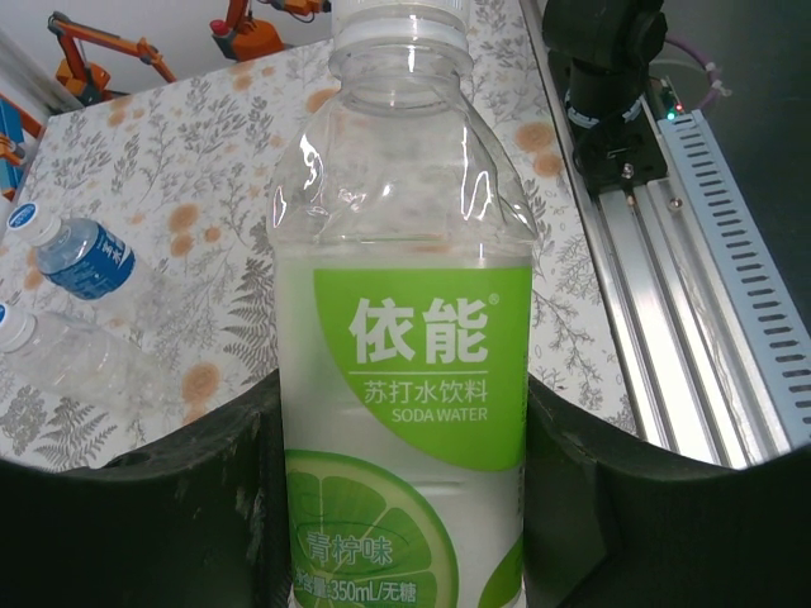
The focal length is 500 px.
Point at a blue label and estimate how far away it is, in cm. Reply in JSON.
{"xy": [105, 266], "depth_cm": 43.6}
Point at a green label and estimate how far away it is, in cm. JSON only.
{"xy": [426, 342], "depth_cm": 9.3}
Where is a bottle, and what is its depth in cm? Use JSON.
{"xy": [401, 224], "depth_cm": 9.5}
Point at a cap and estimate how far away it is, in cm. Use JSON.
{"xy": [32, 222], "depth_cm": 39.0}
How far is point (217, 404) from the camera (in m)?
0.456
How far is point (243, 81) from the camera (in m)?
0.669
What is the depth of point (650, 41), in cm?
38.1
